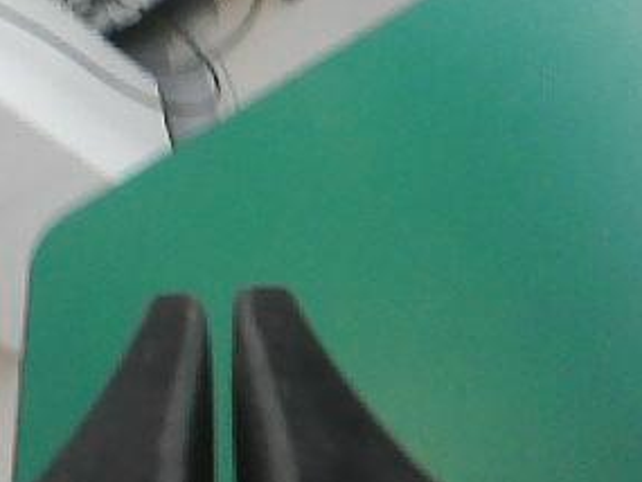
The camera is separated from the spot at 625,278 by 44 cm.
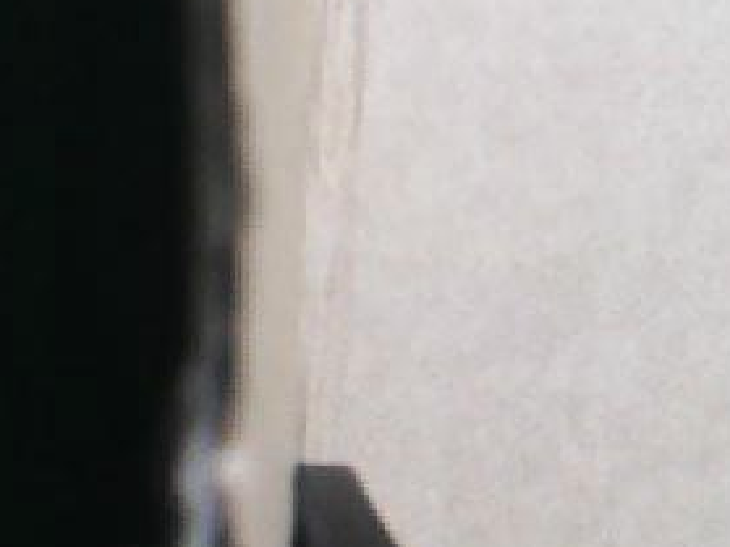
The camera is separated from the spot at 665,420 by 19 cm.
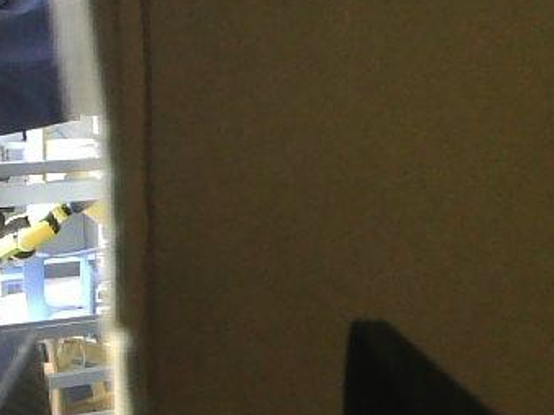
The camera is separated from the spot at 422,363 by 11 cm.
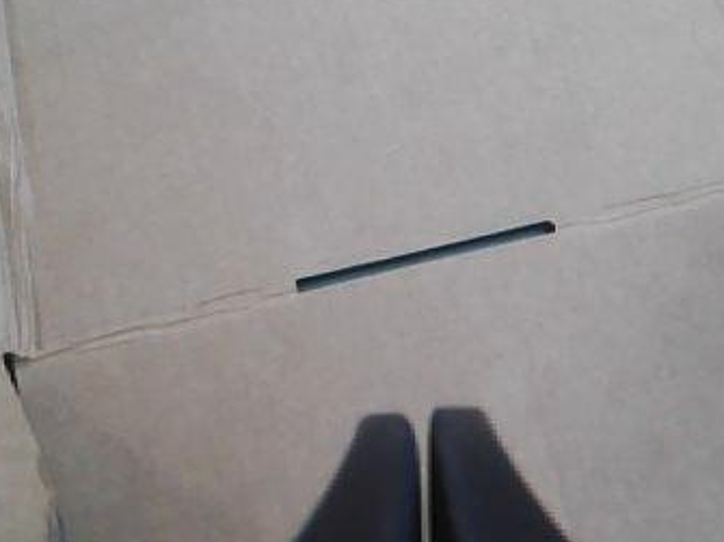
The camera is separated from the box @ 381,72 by 25 cm.
